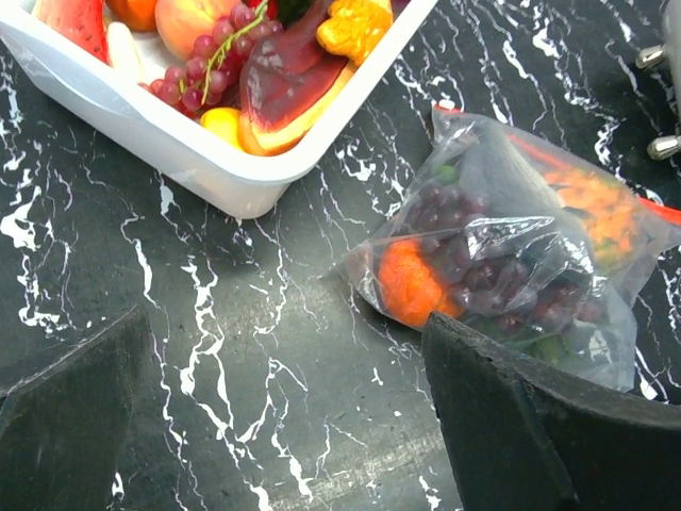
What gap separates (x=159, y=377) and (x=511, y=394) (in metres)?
0.328

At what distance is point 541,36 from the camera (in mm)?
583

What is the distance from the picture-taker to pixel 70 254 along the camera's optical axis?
0.366 m

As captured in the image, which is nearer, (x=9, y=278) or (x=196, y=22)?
(x=9, y=278)

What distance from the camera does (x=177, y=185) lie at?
16.06 inches

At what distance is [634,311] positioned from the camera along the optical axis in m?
0.493

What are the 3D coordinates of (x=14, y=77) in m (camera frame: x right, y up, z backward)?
(-0.306, 0.168, -0.399)

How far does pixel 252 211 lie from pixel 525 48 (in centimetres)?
40.4

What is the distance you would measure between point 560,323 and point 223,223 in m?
0.280

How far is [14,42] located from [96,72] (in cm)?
11.6

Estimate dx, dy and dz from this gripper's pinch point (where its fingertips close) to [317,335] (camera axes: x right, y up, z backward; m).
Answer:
(-0.002, -0.050, -0.253)

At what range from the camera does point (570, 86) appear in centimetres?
56.9

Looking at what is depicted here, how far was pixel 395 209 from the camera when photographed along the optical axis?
0.457 metres

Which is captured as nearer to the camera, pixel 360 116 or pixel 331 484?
pixel 331 484

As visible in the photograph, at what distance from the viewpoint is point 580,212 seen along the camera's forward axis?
34.8cm

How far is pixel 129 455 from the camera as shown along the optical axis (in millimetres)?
333

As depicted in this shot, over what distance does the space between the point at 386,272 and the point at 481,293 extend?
2.97 inches

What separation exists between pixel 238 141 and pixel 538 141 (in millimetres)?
268

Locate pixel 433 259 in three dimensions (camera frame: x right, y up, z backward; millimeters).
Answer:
(70, -3, -365)

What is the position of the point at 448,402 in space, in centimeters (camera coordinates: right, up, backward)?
(2.9, -4.0, -12.7)

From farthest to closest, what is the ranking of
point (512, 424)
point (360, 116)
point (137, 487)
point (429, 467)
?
point (360, 116), point (429, 467), point (137, 487), point (512, 424)

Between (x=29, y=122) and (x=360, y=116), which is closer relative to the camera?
(x=29, y=122)

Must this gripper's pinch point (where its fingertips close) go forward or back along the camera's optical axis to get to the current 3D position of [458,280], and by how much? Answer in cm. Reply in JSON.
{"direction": "forward", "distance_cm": 20.9}

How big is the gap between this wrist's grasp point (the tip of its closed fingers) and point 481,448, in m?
0.069

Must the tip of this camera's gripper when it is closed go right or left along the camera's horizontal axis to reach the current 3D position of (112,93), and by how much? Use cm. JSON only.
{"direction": "left", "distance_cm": 12.3}

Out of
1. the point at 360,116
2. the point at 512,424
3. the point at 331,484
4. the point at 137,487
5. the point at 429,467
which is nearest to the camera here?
the point at 512,424

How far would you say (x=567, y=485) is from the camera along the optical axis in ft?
0.241
